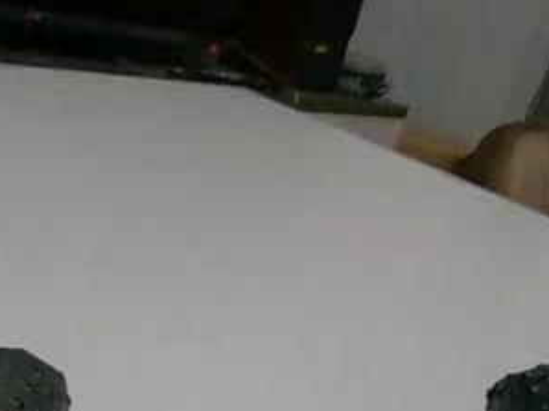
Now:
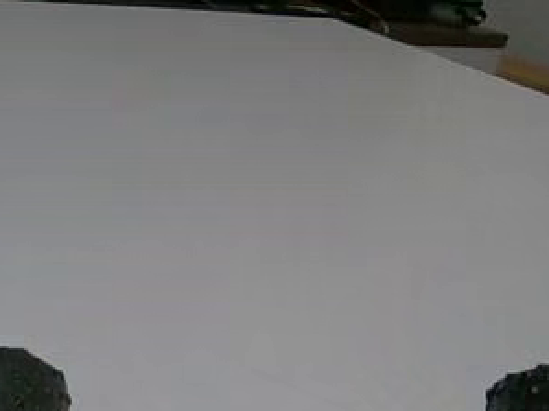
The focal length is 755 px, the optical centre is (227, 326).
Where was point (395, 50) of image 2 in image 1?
[302, 123]
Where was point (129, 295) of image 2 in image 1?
hidden
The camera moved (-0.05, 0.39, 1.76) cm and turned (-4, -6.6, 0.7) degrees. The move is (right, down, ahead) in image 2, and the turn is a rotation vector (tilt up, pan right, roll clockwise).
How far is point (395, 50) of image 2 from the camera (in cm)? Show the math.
Match in image 1: (302, 123)
Lens distortion: small
Corrected for the turn = (302, 123) rotated by (4, 6.6, -0.7) degrees = (391, 59)
Disparity in y = 59 - 50 = 9 px, too small to triangulate
Depth by eye ≈ 74.6 cm
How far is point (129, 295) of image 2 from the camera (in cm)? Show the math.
Match in image 1: hidden, so can't triangulate
Depth by eye ≈ 25.1 cm
